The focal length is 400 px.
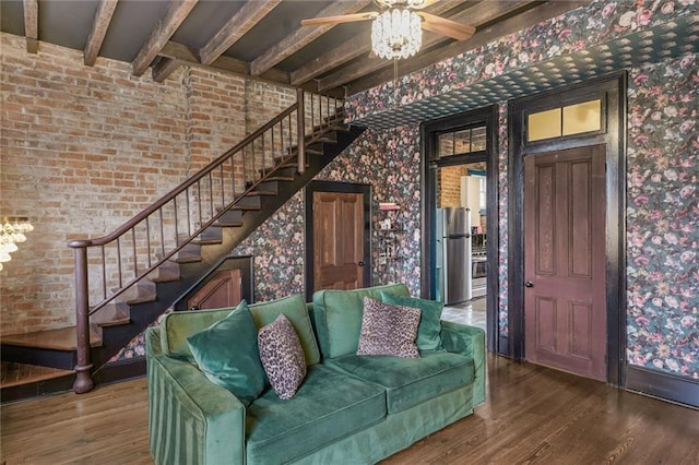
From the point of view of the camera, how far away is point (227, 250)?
171 inches

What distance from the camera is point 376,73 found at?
4816 millimetres

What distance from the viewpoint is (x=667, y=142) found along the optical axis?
3268mm

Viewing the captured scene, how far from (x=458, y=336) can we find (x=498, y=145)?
2366mm

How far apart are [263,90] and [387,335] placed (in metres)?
3.81

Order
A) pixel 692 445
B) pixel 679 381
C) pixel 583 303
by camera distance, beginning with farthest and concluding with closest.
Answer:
pixel 583 303 → pixel 679 381 → pixel 692 445

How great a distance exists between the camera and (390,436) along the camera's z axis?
2498 millimetres

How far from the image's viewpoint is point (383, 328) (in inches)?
119

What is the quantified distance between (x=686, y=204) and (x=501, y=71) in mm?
1845

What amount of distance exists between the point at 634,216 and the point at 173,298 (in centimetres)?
436

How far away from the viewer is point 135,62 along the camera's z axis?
4332 millimetres

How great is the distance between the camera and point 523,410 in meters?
3.12

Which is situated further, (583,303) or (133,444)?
(583,303)

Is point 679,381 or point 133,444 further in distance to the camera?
point 679,381

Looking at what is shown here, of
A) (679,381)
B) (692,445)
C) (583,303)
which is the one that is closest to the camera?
(692,445)

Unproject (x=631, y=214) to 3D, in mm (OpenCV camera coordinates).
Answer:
(2473, -158, 3475)

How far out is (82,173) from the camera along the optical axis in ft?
13.8

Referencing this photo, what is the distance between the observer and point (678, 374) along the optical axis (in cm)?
325

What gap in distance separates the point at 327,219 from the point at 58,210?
9.85ft

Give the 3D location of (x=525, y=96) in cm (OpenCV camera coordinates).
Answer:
(184, -142, 414)

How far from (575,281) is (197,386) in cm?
350

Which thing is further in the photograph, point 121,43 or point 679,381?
point 121,43

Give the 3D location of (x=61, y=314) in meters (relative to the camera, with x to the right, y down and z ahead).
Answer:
(-3.00, 0.86, 4.14)
